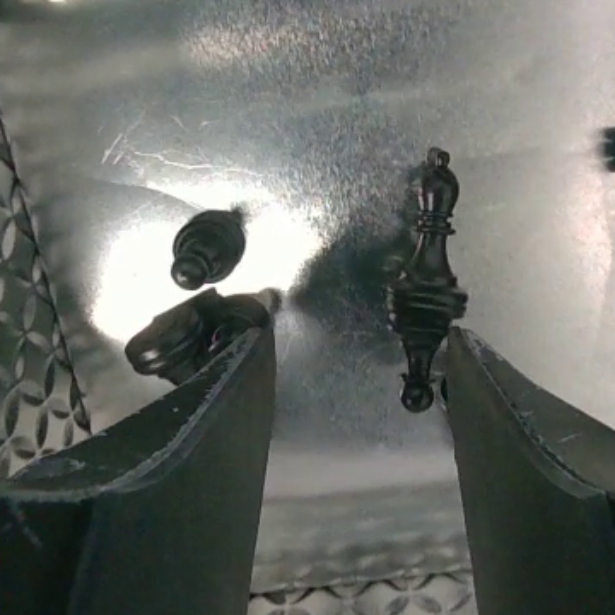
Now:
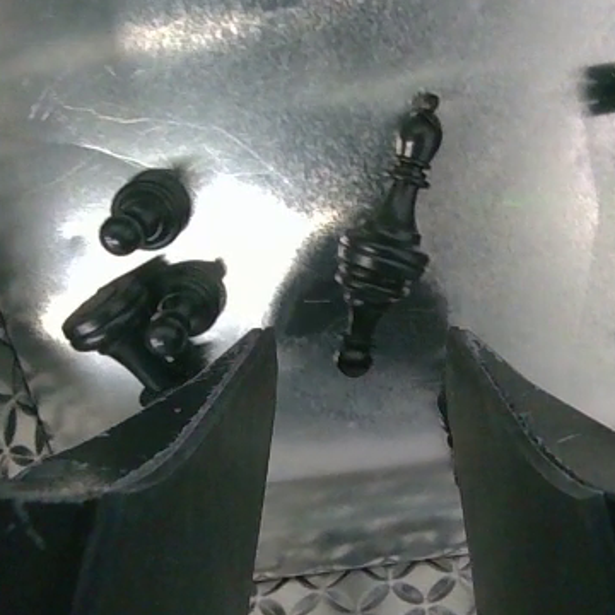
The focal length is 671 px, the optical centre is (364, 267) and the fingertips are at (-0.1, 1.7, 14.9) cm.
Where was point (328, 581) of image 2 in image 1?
[353, 591]
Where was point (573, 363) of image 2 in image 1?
[584, 392]
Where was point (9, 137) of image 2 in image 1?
[76, 175]
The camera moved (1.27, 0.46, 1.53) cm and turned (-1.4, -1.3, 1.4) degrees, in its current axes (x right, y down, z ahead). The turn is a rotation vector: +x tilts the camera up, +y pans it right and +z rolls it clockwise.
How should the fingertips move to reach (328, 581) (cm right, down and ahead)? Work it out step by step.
Same point in image 1: (353, 591)
Lens distortion: small
Corrected for the turn = (353, 591) rotated by (1.4, 1.3, -1.4) degrees = (376, 571)
Shift in x = 376 − 328 = 48 px
Pixels from centre = 376 − 364 = 12 px
Depth = (focal length × move right − pixels from centre × move ahead) / shift = (671 × 1.27 − 12 × 1.53) / 48 = (852.17 − 18.36) / 48 = 833.81 / 48 = 17.4 cm
Right of the camera = (x − centre x) × depth / focal length = (328 − 364) × 17.4 / 671 = -0.9 cm
Down from the camera = (y − centre y) × depth / focal length = (581 − 267) × 17.4 / 671 = 8.1 cm
Offset = (right, down, depth) − fingertips = (-0.9, 8.1, 17.4) − (-0.1, 1.7, 14.9) = (-0.8, 6.4, 2.5) cm
Between the fingers? no
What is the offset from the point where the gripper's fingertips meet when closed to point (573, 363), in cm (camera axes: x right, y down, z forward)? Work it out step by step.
Same point in image 1: (584, 392)
Lens distortion: small
Corrected for the turn = (584, 392) rotated by (1.4, 1.3, -1.4) degrees = (603, 370)
Shift in x = 603 − 573 = 30 px
Pixels from centre = 603 − 364 = 239 px
Depth = (focal length × move right − pixels from centre × move ahead) / shift = (671 × 1.27 − 239 × 1.53) / 30 = (852.17 − 365.67) / 30 = 486.5 / 30 = 16.2 cm
Right of the camera = (x − centre x) × depth / focal length = (573 − 364) × 16.2 / 671 = 5.0 cm
Down from the camera = (y − centre y) × depth / focal length = (363 − 267) × 16.2 / 671 = 2.3 cm
Offset = (right, down, depth) − fingertips = (5.0, 2.3, 16.2) − (-0.1, 1.7, 14.9) = (5.1, 0.6, 1.3) cm
Between the fingers? no
